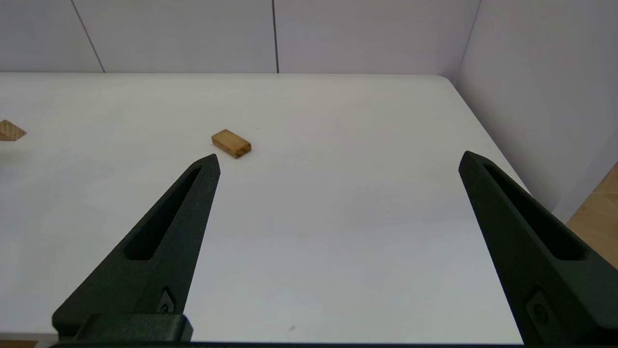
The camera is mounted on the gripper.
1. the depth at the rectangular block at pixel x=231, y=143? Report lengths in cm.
44.6 centimeters
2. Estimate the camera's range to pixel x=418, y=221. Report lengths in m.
0.341 meters
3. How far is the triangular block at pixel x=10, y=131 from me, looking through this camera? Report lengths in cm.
48.7 centimeters
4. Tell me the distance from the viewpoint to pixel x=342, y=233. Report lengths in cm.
32.8 centimeters
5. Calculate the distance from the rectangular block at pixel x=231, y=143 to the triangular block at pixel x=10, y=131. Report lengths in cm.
36.1 centimeters
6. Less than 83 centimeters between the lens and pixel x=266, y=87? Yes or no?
yes
